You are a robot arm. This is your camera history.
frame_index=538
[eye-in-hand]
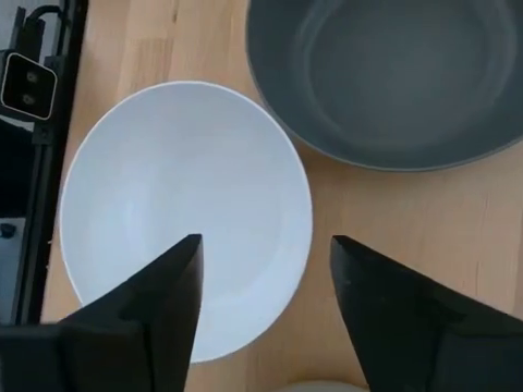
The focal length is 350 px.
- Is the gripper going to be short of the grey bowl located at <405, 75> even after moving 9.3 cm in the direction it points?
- Yes.
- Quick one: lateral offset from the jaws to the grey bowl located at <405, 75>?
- 9.8 cm to the right.
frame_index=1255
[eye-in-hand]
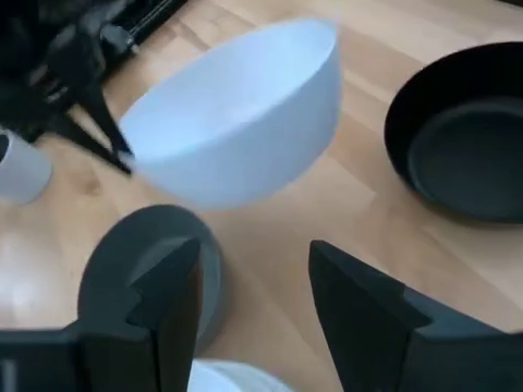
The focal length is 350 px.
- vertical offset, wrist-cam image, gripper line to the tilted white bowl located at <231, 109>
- 2.2 cm up.
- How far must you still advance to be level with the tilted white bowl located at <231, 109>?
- 19.9 cm.
